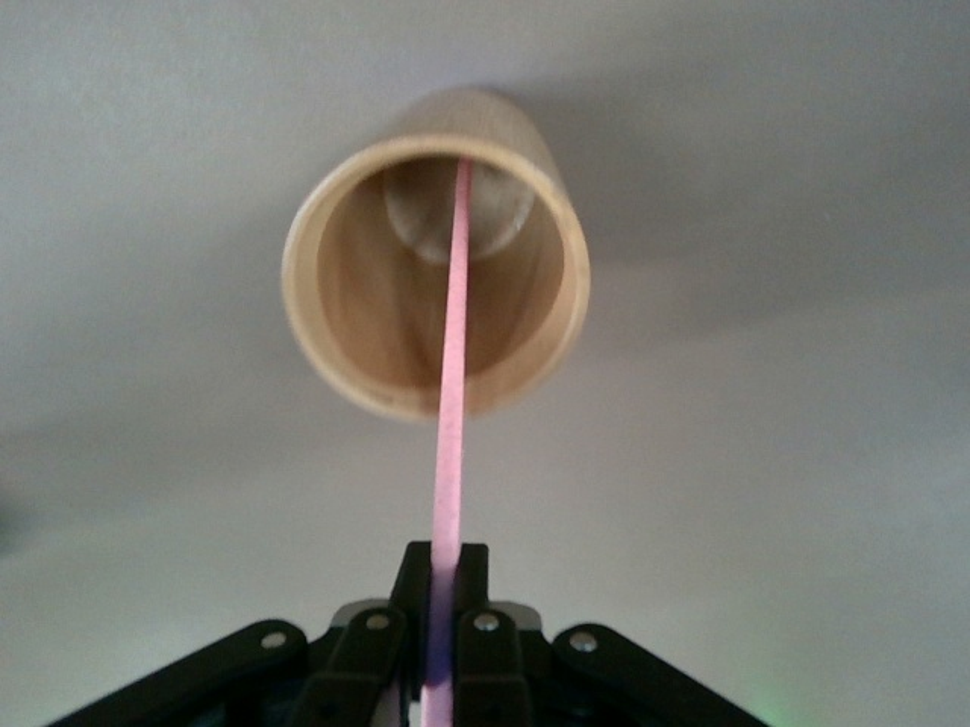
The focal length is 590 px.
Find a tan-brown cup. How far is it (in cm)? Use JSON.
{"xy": [366, 271], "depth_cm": 20.7}
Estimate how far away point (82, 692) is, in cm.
47.5
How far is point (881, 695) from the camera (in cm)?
46.1
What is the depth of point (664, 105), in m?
0.245
